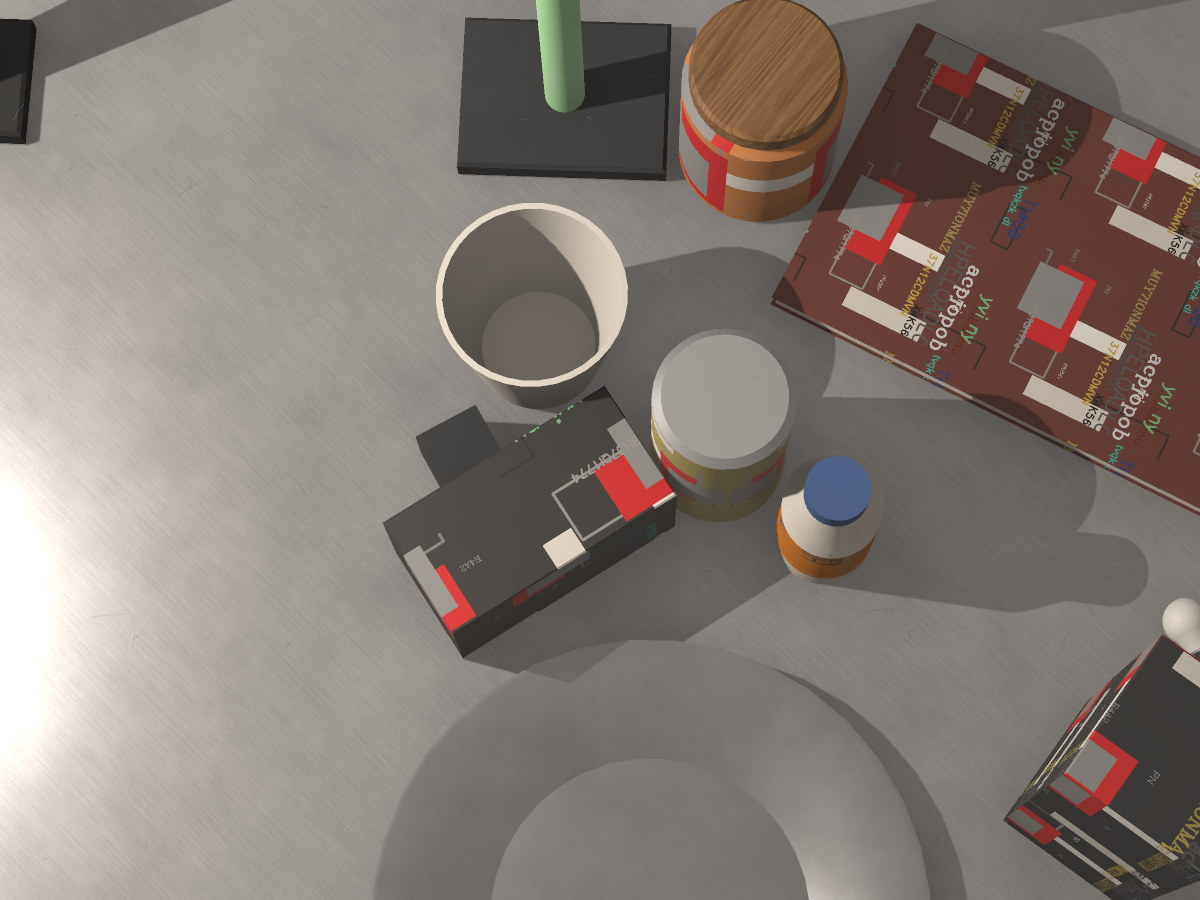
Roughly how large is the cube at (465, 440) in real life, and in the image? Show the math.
Actual span ≈ 3.4 cm
Endpoints: (426, 462), (488, 428)
Span in pixels = √((488 - 426)² + (462 - 428)²) = 71 px
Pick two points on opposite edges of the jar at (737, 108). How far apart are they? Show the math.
Actual span ≈ 7.7 cm
Endpoints: (680, 106), (842, 113)
Span in pixels = √((842 - 680)² + (113 - 106)²) = 162 px
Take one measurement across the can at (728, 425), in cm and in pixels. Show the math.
Actual span ≈ 6.4 cm
Endpoints: (651, 425), (793, 425)
Span in pixels = 793 - 651 = 142 px
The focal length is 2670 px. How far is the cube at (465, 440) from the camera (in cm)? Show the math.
Depth = focal length · actual span / span in pixels = 2670 · 3.4 / 71 = 127.9 cm
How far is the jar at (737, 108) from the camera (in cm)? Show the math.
Depth = focal length · actual span / span in pixels = 2670 · 7.7 / 162 = 126.9 cm
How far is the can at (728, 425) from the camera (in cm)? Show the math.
Depth = focal length · actual span / span in pixels = 2670 · 6.4 / 142 = 120.3 cm
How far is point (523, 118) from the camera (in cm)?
135.3
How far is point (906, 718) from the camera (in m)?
1.29
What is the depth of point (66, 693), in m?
1.30
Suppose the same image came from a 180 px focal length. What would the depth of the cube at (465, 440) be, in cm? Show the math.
Depth = focal length · actual span / span in pixels = 180 · 3.4 / 71 = 8.6 cm
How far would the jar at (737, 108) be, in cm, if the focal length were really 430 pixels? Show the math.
Depth = focal length · actual span / span in pixels = 430 · 7.7 / 162 = 20.4 cm
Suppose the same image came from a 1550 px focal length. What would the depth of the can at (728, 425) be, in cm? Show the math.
Depth = focal length · actual span / span in pixels = 1550 · 6.4 / 142 = 69.9 cm
